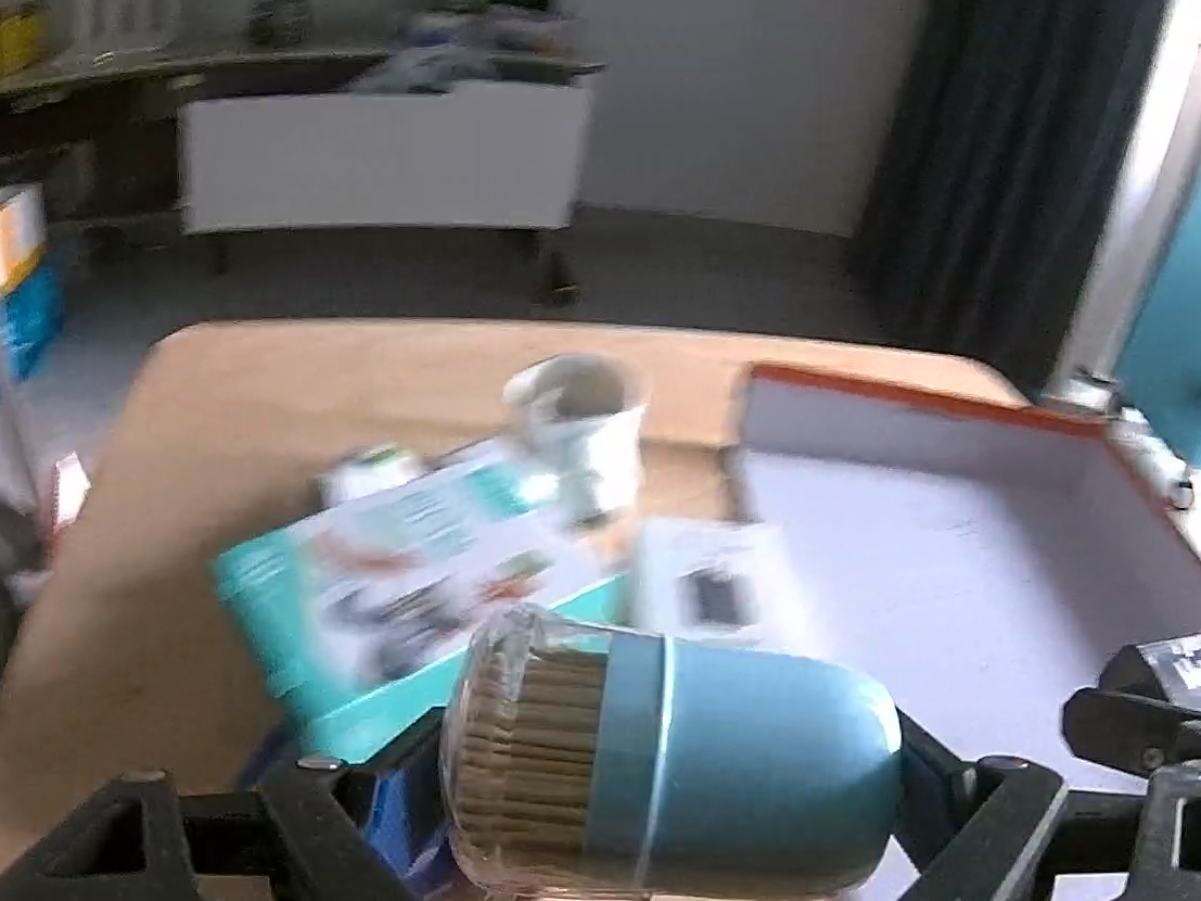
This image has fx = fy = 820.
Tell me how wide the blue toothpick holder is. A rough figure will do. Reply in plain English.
38 mm, roughly.
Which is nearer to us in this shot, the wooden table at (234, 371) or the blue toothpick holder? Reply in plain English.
The blue toothpick holder, I think.
